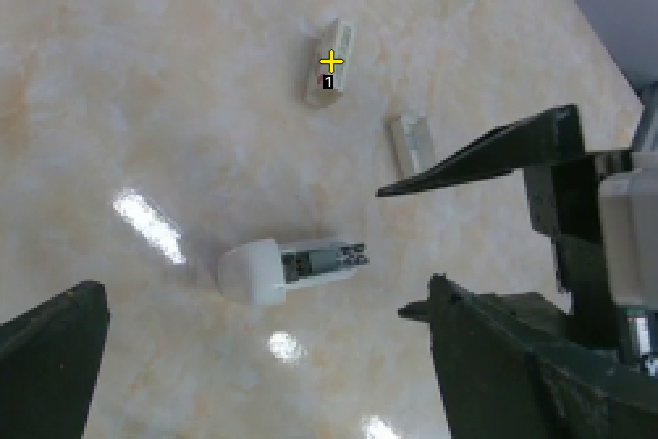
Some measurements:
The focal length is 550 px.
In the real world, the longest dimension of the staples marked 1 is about 6.1 centimeters.
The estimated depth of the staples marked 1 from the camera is 37.6 centimeters.
